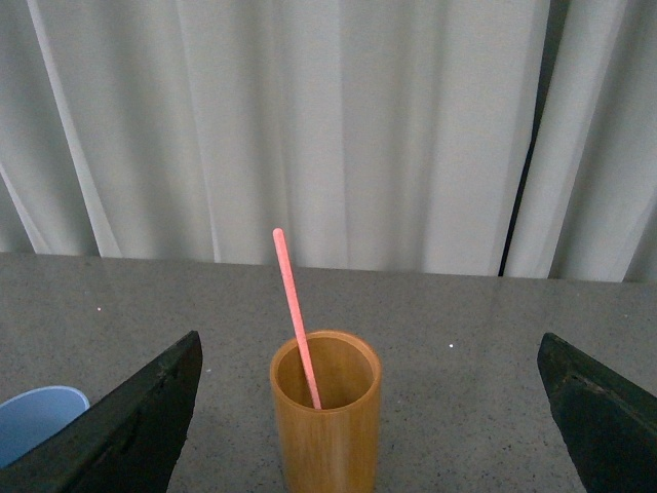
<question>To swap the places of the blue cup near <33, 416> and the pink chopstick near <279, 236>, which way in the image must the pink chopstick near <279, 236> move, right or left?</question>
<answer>Left.</answer>
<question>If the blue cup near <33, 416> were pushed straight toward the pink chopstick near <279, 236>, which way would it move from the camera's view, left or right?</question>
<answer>Right.</answer>
